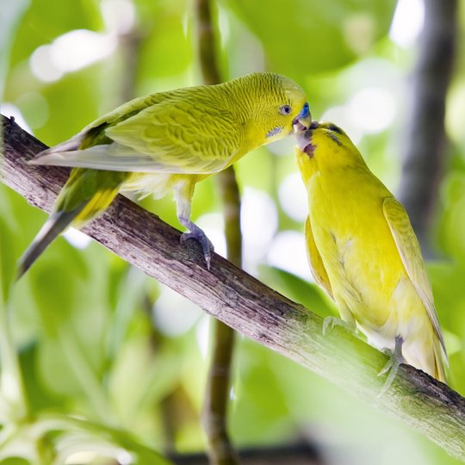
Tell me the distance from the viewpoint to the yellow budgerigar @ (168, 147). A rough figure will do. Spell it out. Fifty-eight centimetres
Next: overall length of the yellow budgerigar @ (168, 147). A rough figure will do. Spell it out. Seventeen centimetres
